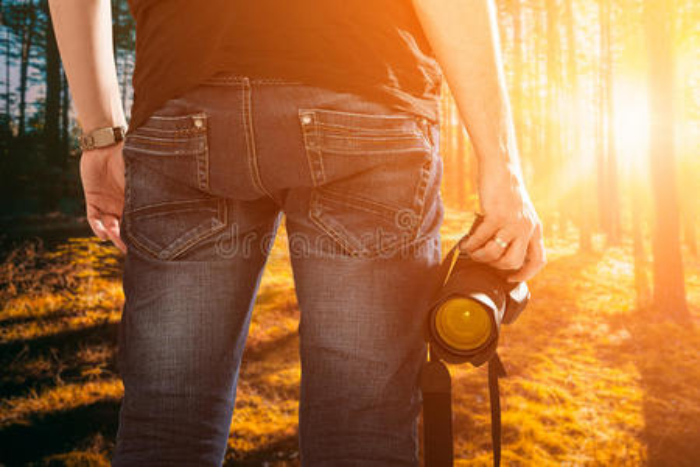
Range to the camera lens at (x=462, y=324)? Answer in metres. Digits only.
0.585

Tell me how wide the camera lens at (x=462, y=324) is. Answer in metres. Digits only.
0.066

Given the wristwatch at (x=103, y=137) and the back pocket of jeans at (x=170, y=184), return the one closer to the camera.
back pocket of jeans

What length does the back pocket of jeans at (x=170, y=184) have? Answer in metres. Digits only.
0.171

